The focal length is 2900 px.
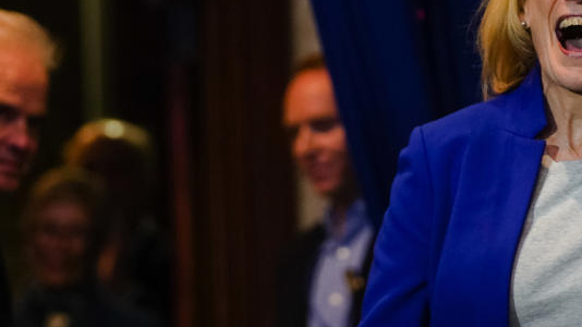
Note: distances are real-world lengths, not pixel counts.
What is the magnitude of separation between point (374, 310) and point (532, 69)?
22.8 inches

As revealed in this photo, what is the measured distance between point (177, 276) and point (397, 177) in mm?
9596

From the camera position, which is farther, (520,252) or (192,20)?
(192,20)

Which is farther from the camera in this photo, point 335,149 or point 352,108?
point 335,149

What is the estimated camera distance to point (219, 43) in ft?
36.2

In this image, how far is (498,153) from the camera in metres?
4.46

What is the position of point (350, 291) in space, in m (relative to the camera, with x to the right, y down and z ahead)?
(0.15, 0.32, 7.19)

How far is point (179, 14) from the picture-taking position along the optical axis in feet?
48.4

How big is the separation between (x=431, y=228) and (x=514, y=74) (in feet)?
1.59

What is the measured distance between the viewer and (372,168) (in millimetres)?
5924

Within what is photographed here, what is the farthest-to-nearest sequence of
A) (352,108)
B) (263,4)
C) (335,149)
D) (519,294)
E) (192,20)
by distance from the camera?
(192,20) → (263,4) → (335,149) → (352,108) → (519,294)

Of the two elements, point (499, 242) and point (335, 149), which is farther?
point (335, 149)

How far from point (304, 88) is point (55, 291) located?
1927 mm

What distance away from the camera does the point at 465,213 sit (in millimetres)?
4368

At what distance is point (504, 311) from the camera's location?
13.7 ft

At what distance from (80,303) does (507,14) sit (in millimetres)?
4741

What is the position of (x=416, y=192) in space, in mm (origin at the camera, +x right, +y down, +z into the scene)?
(193, 44, 4451)

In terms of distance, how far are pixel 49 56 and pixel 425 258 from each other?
2809 mm

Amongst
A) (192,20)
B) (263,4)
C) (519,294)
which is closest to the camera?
(519,294)

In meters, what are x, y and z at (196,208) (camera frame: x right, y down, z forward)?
(-0.44, 0.21, 13.53)

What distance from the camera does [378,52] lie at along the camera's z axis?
592cm

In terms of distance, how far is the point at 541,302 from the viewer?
421cm

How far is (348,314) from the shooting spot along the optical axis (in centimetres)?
725
